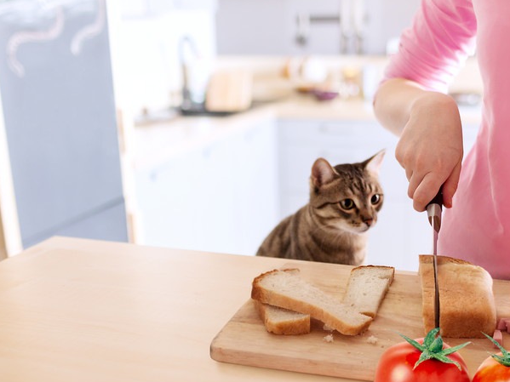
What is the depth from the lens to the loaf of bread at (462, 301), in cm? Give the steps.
Edges: (457, 259), (458, 339)
Real span parallel to the image plane ≈ 10.5 cm
Span in the image = sqrt((458 - 457)^2 + (339 - 259)^2) = 80 px
Focal length ≈ 710 px
Distance = focal length * real span / span in the image = 710 * 10.5 / 80 = 93.2 cm
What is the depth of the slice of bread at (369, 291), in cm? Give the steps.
Edges: (384, 266), (361, 313)
Real span parallel to the image plane ≈ 7.9 cm
Span in the image = sqrt((384 - 361)^2 + (313 - 266)^2) = 52 px
Distance = focal length * real span / span in the image = 710 * 7.9 / 52 = 107.9 cm
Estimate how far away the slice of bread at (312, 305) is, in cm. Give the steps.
Edges: (254, 278), (371, 322)
Real span parallel to the image plane ≈ 16.9 cm
Span in the image = sqrt((371 - 254)^2 + (322 - 278)^2) = 125 px
Distance = focal length * real span / span in the image = 710 * 16.9 / 125 = 96.0 cm
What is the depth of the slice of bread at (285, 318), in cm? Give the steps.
Edges: (258, 312), (310, 326)
Real span parallel to the image plane ≈ 7.2 cm
Span in the image = sqrt((310 - 258)^2 + (326 - 312)^2) = 54 px
Distance = focal length * real span / span in the image = 710 * 7.2 / 54 = 94.7 cm
